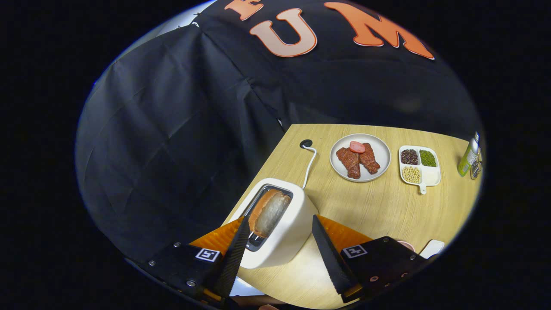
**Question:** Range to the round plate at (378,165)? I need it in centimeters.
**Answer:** 34.6 centimeters

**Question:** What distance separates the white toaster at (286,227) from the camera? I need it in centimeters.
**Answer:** 20.7 centimeters

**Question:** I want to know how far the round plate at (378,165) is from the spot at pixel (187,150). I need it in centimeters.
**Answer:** 86.1 centimeters

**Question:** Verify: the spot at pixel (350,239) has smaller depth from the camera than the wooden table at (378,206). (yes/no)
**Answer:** yes

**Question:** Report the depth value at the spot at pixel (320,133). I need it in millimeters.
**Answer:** 602 millimeters

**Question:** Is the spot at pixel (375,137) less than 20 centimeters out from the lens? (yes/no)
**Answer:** no

